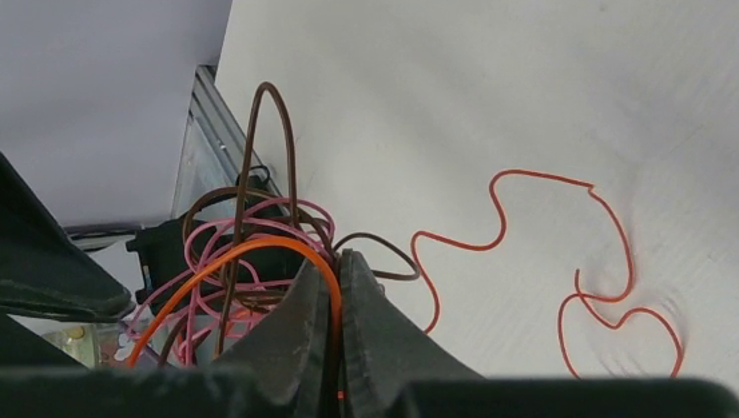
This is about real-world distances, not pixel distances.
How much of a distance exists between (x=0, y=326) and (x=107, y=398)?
0.204 metres

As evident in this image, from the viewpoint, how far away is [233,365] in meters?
0.076

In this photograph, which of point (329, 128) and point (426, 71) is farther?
point (329, 128)

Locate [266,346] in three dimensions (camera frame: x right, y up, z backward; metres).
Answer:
(-0.015, -0.020, -0.084)

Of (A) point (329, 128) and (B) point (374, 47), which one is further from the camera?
(A) point (329, 128)

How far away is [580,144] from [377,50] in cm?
19.0

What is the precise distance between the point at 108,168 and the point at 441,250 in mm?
586

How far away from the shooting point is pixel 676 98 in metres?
0.268

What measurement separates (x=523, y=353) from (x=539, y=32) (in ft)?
0.617

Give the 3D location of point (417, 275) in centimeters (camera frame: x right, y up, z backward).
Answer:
(3.4, -4.9, -42.6)

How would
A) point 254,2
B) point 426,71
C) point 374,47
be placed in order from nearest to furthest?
point 426,71 → point 374,47 → point 254,2

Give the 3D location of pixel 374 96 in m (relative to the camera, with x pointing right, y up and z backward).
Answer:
(0.004, 0.087, -0.448)

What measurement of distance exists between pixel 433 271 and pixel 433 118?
0.108m

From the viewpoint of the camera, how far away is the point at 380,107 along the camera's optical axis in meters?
0.443

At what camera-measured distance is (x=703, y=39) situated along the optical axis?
0.256 meters

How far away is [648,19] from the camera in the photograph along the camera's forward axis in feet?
0.900

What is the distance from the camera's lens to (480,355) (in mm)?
383

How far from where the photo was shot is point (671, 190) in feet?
0.901

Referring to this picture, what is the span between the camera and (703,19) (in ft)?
0.837

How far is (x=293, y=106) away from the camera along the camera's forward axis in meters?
0.554

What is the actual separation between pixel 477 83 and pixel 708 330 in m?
0.185

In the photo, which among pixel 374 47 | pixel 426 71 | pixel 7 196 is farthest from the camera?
pixel 374 47
